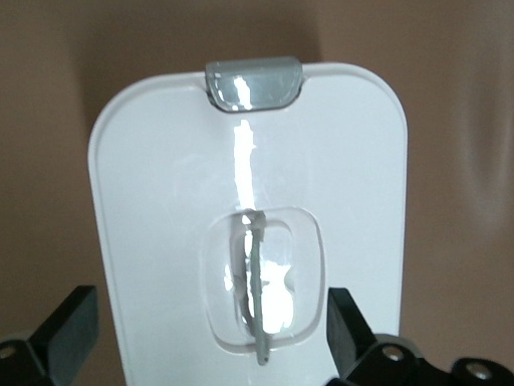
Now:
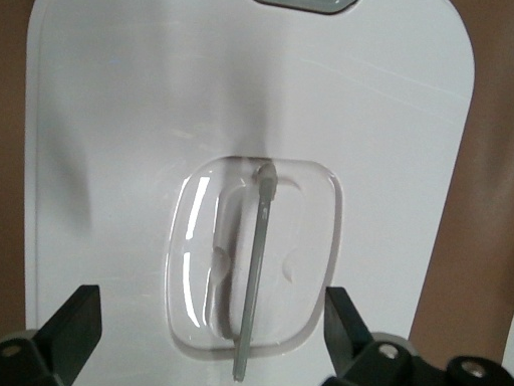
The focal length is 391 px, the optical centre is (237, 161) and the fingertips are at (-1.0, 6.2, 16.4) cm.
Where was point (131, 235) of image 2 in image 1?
[175, 276]
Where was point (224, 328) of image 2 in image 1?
[250, 329]
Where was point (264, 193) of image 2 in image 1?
[255, 237]
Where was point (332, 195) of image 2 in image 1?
[313, 225]
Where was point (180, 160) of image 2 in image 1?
[197, 223]
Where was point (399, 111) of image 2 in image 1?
[348, 158]
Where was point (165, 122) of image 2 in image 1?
[182, 201]
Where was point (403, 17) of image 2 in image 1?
[337, 96]
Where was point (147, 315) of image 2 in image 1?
[195, 325]
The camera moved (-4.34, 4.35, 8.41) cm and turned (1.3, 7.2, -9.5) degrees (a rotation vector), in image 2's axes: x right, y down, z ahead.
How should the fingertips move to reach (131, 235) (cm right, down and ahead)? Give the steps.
In image 1: (175, 276)
Lens distortion: small
Without the rotation = (175, 276) rotated by (-1.3, -7.2, 9.5) degrees = (103, 273)
Disparity in y = 273 - 235 = 38 px
Pixels from centre = 273 - 161 = 112 px
Depth = (focal length × move down - pixels from centre × move ahead) / disparity = (391 × 4.35 - 112 × 8.41) / 38 = (1700.85 - 941.92) / 38 = 758.93 / 38 = 20.0 cm
Right of the camera = (x - centre x) × depth / focal length = (131 - 237) × 20.0 / 391 = -5.4 cm
Down from the camera = (y - centre y) × depth / focal length = (235 - 161) × 20.0 / 391 = 3.8 cm
From the fingertips = (right, down, depth) - fingertips = (-5.4, 3.8, 20.0) - (-1.0, 6.2, 16.4) = (-4.4, -2.4, 3.6) cm
Would the fingertips close on that exact spot? no
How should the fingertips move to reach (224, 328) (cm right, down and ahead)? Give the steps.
In image 1: (250, 329)
Lens distortion: small
Without the rotation = (250, 329) rotated by (-1.3, -7.2, 9.5) degrees = (172, 337)
Disparity in x = 172 - 224 = -52 px
Pixels from centre = 172 - 237 = -65 px
Depth = (focal length × move right - pixels from centre × move ahead) / disparity = (391 × (-4.34) - (-65) × 8.41) / (-52) = (-1696.94 - (-546.65)) / (-52) = -1150.29 / (-52) = 22.1 cm
Right of the camera = (x - centre x) × depth / focal length = (224 - 237) × 22.1 / 391 = -0.7 cm
Down from the camera = (y - centre y) × depth / focal length = (328 - 161) × 22.1 / 391 = 9.4 cm
From the fingertips = (right, down, depth) - fingertips = (-0.7, 9.4, 22.1) - (-1.0, 6.2, 16.4) = (0.3, 3.2, 5.7) cm
Would the fingertips close on that exact spot? no
